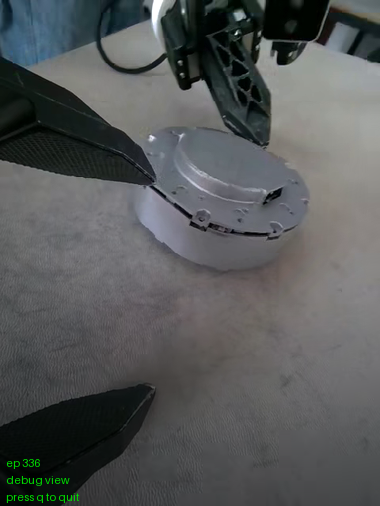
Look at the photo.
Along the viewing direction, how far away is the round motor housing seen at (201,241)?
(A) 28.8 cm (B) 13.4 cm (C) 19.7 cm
B
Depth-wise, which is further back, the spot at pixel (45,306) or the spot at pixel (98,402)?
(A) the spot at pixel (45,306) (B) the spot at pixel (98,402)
A
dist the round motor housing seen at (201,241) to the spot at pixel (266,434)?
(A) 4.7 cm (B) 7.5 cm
B
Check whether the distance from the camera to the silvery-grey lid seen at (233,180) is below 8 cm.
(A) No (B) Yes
A
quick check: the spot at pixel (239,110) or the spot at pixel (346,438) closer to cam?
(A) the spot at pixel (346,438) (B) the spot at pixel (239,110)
A
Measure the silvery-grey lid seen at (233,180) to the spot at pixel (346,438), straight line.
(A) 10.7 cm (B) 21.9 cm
A
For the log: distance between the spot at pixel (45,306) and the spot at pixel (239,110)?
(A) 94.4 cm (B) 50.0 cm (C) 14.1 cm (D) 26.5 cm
C
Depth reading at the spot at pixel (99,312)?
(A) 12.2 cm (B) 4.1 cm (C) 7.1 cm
A
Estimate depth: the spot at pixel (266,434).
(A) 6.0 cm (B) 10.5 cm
B
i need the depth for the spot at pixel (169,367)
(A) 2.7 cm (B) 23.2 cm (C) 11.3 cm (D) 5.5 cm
C
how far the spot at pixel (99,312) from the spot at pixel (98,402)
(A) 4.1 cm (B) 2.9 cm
A
